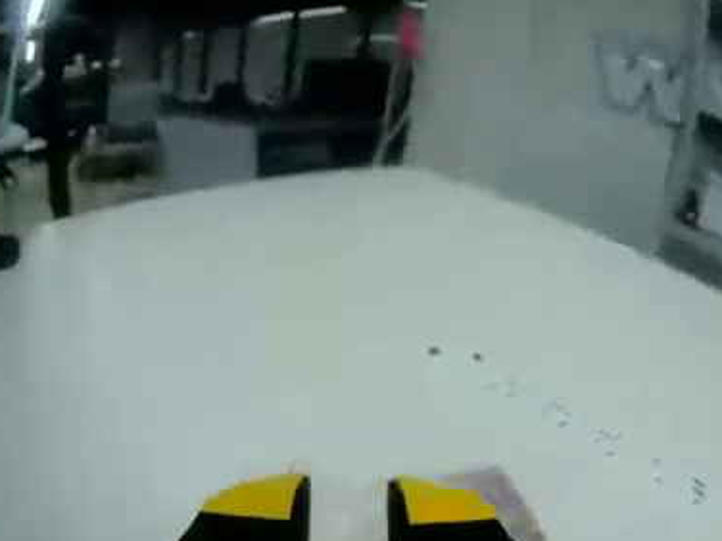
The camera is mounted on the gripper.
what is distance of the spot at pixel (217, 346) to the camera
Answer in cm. 27.2 cm
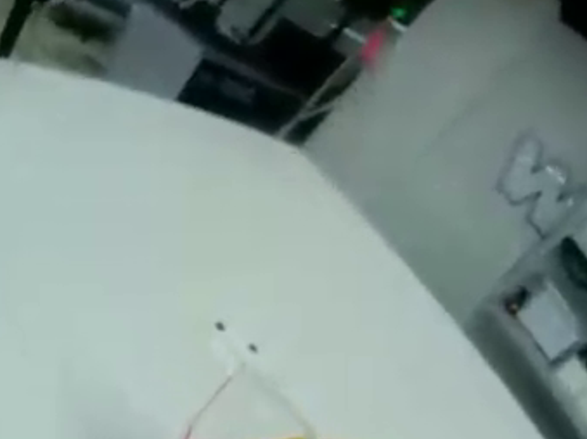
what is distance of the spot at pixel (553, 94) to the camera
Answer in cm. 197.4 cm
